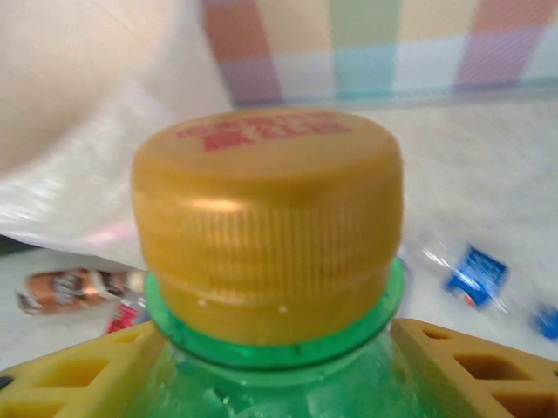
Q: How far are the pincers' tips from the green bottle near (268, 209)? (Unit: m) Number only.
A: 0.052
